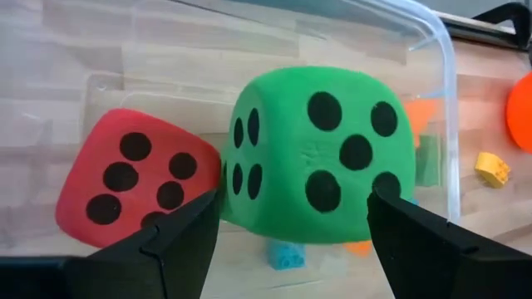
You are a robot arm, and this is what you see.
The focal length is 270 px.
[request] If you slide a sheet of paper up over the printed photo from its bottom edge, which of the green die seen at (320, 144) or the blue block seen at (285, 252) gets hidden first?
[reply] the blue block
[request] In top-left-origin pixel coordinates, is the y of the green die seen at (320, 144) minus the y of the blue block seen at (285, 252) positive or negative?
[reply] negative
